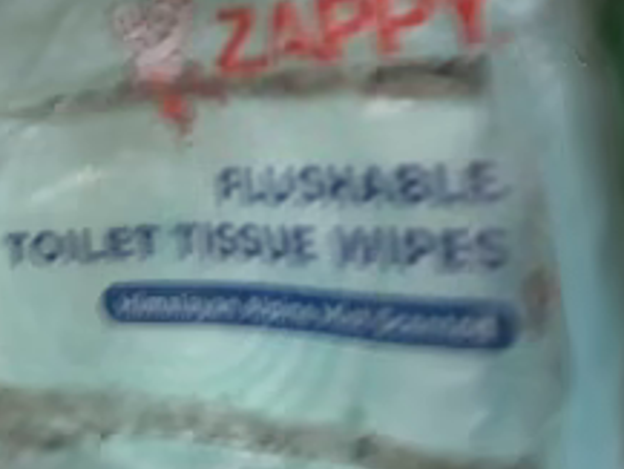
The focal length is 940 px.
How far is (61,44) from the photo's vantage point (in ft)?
0.337

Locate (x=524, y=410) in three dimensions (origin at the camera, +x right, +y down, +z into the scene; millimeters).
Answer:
(19, 16, 86)

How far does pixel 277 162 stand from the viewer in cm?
9.3

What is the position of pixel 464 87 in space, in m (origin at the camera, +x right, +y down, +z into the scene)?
(0.014, -0.013, 0.082)

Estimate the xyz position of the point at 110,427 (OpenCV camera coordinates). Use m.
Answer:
(-0.022, 0.021, 0.110)

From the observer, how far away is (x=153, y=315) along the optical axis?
3.94 inches

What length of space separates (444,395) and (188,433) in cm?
3.1

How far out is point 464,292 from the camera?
86mm

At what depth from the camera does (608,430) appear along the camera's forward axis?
0.269ft

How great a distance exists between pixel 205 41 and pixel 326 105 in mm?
15

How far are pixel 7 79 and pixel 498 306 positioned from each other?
0.194 feet

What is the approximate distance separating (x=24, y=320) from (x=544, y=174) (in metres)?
0.063

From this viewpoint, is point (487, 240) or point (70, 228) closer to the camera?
point (487, 240)

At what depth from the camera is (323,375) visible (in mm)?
96

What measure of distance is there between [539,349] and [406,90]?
2.6 cm

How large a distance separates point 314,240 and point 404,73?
19 mm

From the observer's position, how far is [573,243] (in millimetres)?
80

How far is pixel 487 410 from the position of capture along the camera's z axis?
88mm

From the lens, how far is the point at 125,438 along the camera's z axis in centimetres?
10.9
